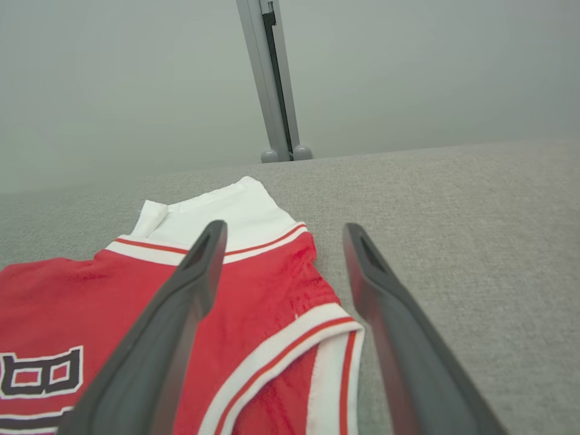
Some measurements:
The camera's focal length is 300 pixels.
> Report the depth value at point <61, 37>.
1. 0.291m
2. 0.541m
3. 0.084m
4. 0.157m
2
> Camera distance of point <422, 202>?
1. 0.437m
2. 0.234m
2
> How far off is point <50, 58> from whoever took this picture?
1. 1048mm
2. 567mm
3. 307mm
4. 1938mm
2
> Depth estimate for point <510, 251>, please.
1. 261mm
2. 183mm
2
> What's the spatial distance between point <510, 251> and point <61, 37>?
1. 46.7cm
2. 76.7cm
2
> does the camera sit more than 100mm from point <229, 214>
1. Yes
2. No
1
